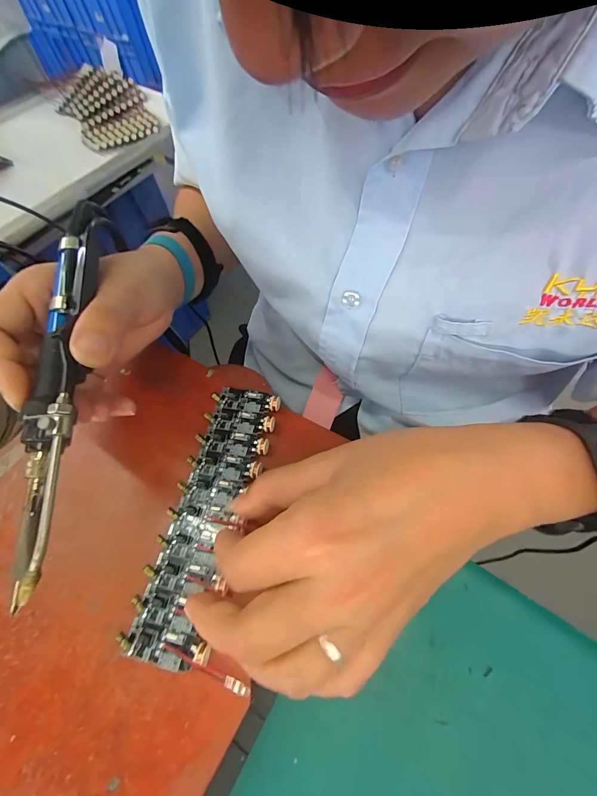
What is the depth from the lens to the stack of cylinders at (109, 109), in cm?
80.7
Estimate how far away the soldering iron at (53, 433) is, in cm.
17.4
